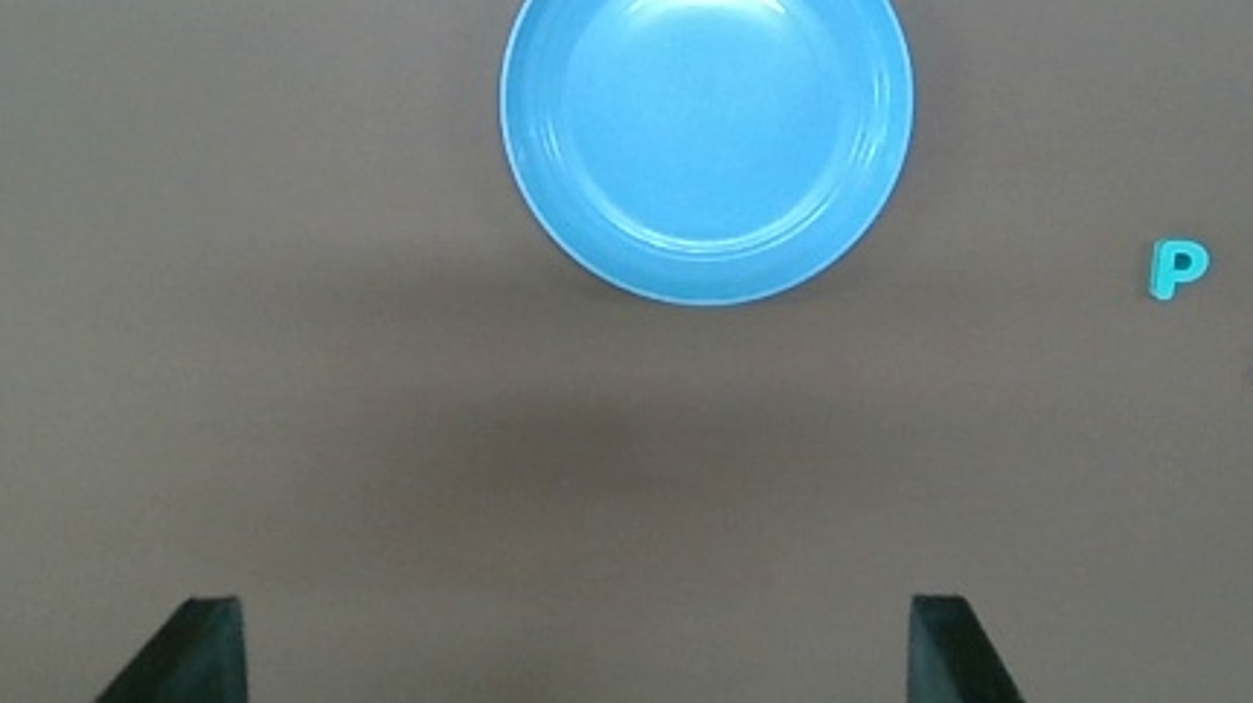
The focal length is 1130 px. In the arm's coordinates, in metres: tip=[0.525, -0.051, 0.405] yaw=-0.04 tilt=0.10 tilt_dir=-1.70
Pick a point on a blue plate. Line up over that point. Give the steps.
Blue plate: at (704, 79)
Spot straight below the gripper: (638, 169)
Error right in the image: about 0.033 m
Error up in the image: about 0.044 m
Image right, in the arm's axes = (cos(yaw), sin(yaw)) = (cos(-0.04), sin(-0.04)) = (0.999, -0.040)
Image up, in the arm's axes = (-sin(yaw), cos(yaw)) = (0.040, 0.999)
Move = error right * image right + error up * image up = 0.033 * (0.999, -0.040) + 0.044 * (0.040, 0.999) = (0.035, 0.043) m
New position = tip + move = (0.525, -0.051) + (0.035, 0.043) = (0.560, -0.008) m
Distance to move = sqrt(0.035^2 + 0.043^2) = 0.055 m
Lined up before moving (within 0.02 m)? 0.055 >= 0.02, so no
